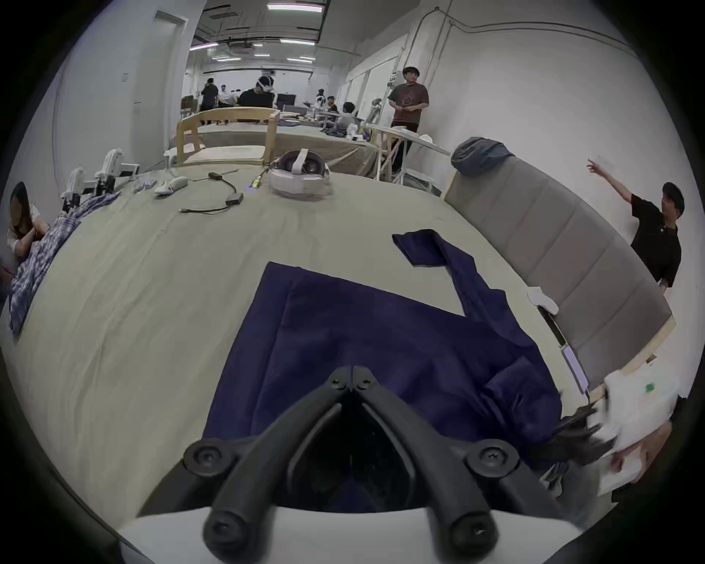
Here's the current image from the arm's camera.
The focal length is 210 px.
### Give me the range from the camera to pixel 439,289. Measure in cm. Round it. Use a full sentence.
Along the camera's viewing axis, pixel 439,289 is 42 cm out.

### Pixel 184,317 and pixel 354,132: which is further from the camera? Use a full sentence.
As for pixel 184,317 and pixel 354,132, the farther away is pixel 354,132.

### What depth does the camera see pixel 301,213 at in cm? Round it. Use a full sentence.
Pixel 301,213 is at a depth of 50 cm.

### What's nearer the camera in this picture, pixel 379,404 or pixel 274,440? Use a full sentence.
For pixel 379,404 versus pixel 274,440, closer to the camera is pixel 274,440.

### Need depth of pixel 249,330 from the camera. Measure in cm. Round it. Use a full sentence.
The depth of pixel 249,330 is 25 cm.

